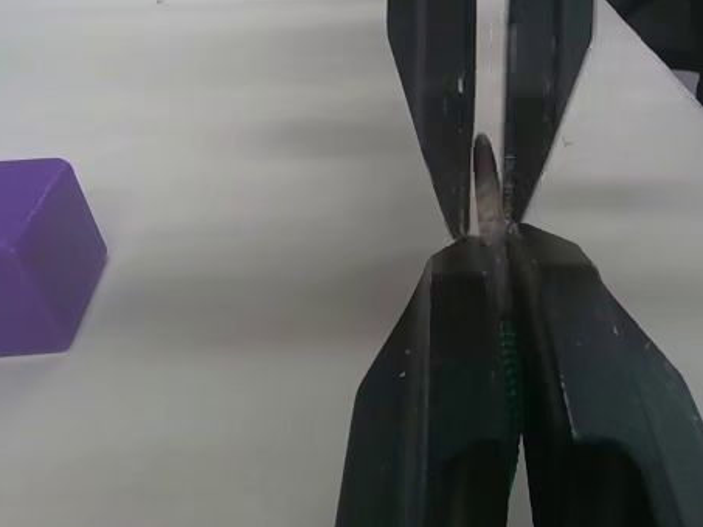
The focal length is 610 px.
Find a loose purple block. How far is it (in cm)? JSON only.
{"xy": [8, 261], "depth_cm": 11.1}
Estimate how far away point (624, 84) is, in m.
0.223
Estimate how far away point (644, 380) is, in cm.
6.5
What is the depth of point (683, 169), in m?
0.180
